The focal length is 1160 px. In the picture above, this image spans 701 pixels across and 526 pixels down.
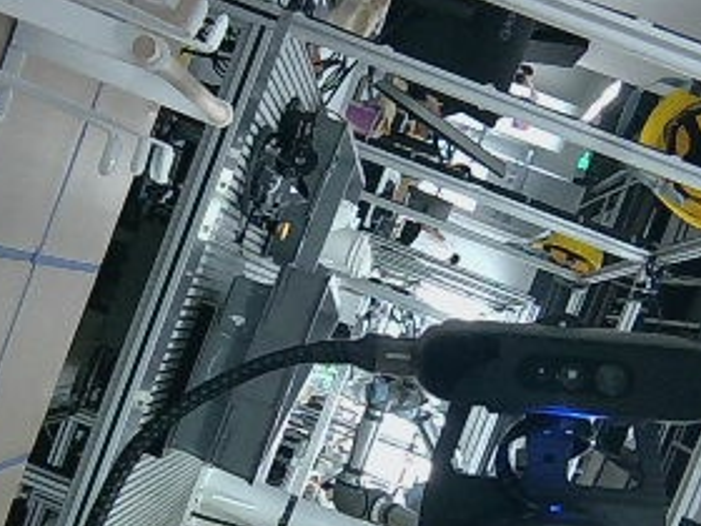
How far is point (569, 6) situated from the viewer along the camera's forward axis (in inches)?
53.45

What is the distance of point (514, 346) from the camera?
32.0 centimetres

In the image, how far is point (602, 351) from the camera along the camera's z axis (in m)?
0.320

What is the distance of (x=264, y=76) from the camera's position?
184.6cm

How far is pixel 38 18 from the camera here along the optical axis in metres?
0.688

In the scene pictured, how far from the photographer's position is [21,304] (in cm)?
114.7

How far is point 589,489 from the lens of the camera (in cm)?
32.7
